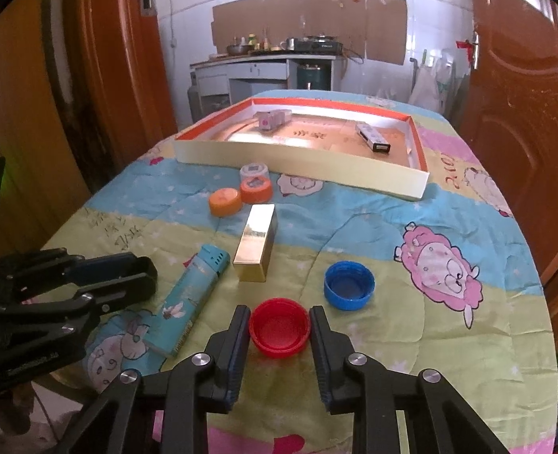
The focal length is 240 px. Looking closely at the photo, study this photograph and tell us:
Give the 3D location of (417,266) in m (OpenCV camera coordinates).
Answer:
(0.100, 0.027, 0.155)

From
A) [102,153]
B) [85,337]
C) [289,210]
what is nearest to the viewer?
[85,337]

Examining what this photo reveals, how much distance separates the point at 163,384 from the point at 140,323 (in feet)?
0.287

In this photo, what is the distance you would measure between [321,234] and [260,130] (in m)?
0.233

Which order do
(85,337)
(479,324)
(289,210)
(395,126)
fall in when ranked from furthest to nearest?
1. (395,126)
2. (289,210)
3. (479,324)
4. (85,337)

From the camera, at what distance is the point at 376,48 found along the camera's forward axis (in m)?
1.535

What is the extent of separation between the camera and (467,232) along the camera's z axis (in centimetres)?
17.9

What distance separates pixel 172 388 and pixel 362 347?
0.099m

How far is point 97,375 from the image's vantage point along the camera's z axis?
10.3 centimetres

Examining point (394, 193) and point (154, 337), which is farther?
point (394, 193)

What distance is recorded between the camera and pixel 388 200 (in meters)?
0.207

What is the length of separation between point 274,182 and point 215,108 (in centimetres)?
211.3

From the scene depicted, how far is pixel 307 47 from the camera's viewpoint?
4.450 feet

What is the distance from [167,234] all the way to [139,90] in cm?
28.9

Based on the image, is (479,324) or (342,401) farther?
(479,324)

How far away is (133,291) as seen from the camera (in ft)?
0.434

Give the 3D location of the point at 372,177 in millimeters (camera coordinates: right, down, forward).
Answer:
(88, -48, 218)

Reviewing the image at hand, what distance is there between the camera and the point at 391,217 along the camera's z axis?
0.195 m

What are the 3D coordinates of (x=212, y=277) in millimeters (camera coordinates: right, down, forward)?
(-43, 32, 152)

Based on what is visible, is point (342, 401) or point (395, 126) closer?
point (342, 401)

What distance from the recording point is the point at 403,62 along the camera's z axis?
5.002ft

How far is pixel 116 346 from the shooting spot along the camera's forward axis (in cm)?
12.0

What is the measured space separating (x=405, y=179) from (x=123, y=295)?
0.241 meters
